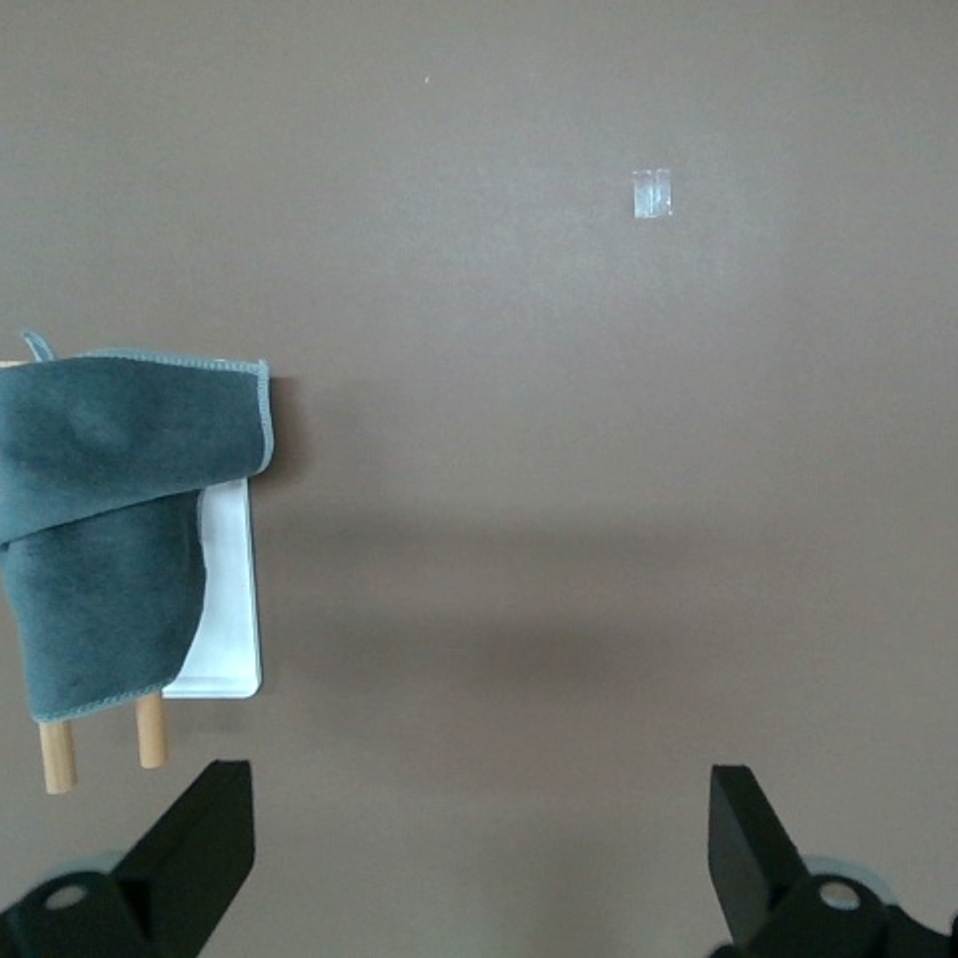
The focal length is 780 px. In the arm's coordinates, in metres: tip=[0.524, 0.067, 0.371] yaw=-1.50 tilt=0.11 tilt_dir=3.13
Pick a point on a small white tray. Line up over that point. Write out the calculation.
Small white tray: pixel (222, 663)
Where the gripper would land: (522, 472)
Error right in the image ≈ -0.218 m
Error up in the image ≈ -0.133 m
Image right, in the arm's axes = (cos(yaw), sin(yaw)) = (cos(-1.50), sin(-1.50)) = (0.071, -0.997)
Image up, in the arm's axes = (-sin(yaw), cos(yaw)) = (0.997, 0.071)
Move = error right × image right + error up × image up = -0.218 × (0.071, -0.997) + (-0.133) × (0.997, 0.071) = (-0.148, 0.208) m
Goal = tip + move = (0.524, 0.067) + (-0.148, 0.208) = (0.376, 0.275) m
Length of the move = √((-0.148)² + 0.208²) = 0.255 m
Already lined up (within 0.02 m)? 0.255 ≥ 0.02, so no
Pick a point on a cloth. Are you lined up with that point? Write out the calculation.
Cloth: pixel (108, 444)
Where the gripper would land: (522, 472)
Error right in the image ≈ -0.219 m
Error up in the image ≈ 0.041 m
Image right, in the arm's axes = (cos(yaw), sin(yaw)) = (cos(-1.50), sin(-1.50)) = (0.071, -0.997)
Image up, in the arm's axes = (-sin(yaw), cos(yaw)) = (0.997, 0.071)
Move = error right × image right + error up × image up = -0.219 × (0.071, -0.997) + 0.041 × (0.997, 0.071) = (0.025, 0.221) m
Goal = tip + move = (0.524, 0.067) + (0.025, 0.221) = (0.549, 0.288) m
Length of the move = √(0.025² + 0.221²) = 0.222 m
Lined up (within 0.02 m)? 0.222 ≥ 0.02, so no
